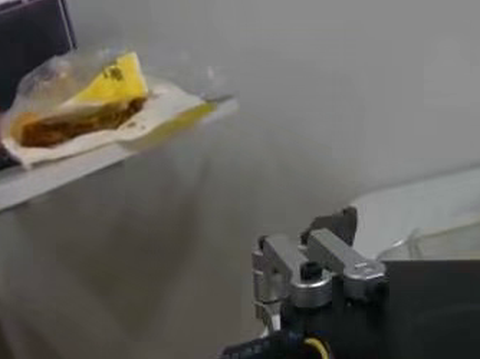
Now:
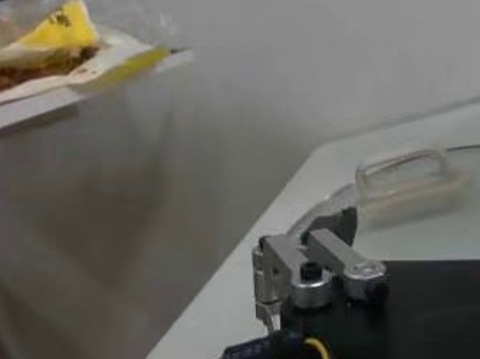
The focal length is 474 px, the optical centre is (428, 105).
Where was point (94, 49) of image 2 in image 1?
[142, 100]
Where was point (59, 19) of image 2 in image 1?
[113, 73]
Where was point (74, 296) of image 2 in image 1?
[99, 341]
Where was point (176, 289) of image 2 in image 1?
[202, 338]
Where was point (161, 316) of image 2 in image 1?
out of view
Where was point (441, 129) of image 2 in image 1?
out of view
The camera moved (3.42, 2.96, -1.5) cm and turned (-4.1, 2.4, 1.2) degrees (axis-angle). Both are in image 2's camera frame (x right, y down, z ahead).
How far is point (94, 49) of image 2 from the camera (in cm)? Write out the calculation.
Match in image 1: (142, 100)
Lens distortion: too large to triangulate
Depth by eye: about 55.9 cm
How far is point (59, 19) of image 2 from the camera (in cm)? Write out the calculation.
Match in image 1: (113, 73)
Lens distortion: too large to triangulate
Depth by eye: about 50.1 cm
